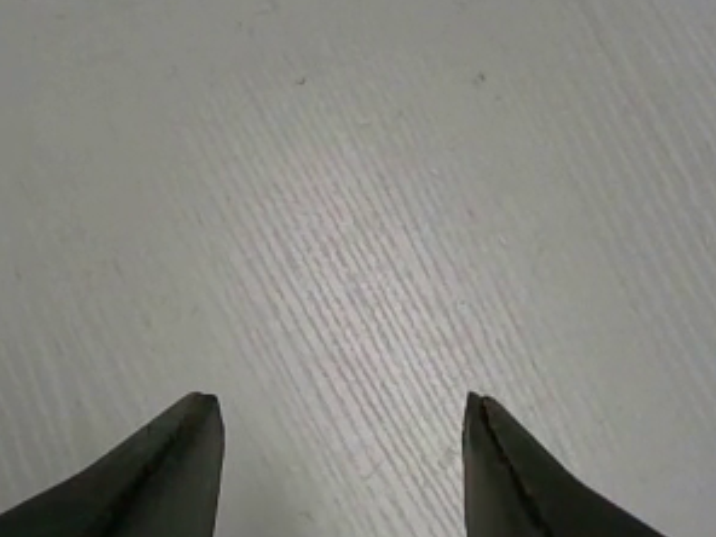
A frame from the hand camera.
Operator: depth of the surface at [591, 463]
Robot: The depth is 10 in.
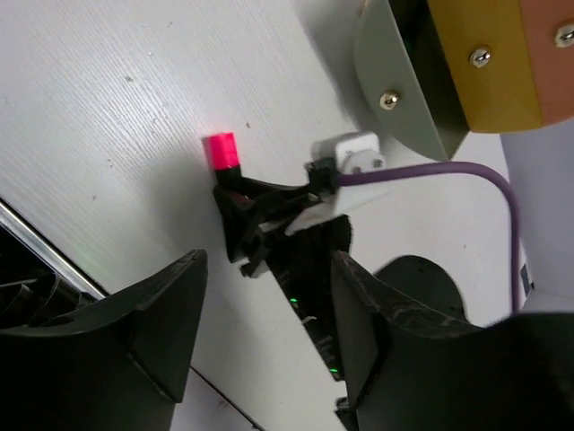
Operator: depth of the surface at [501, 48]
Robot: The depth is 14 in.
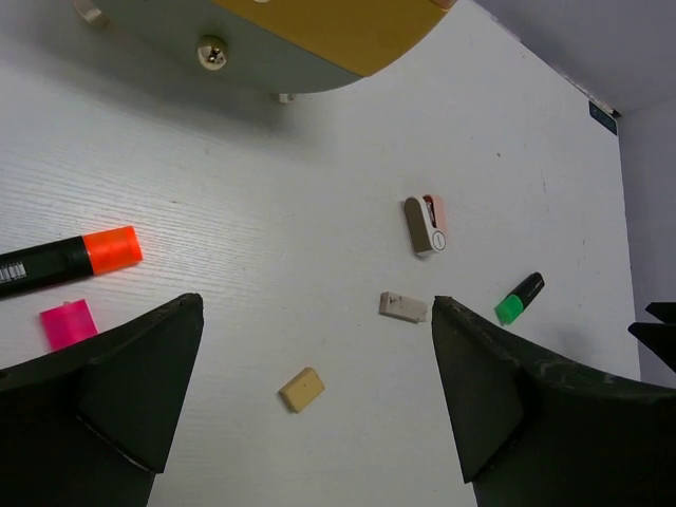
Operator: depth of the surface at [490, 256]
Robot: The depth is 21 in.
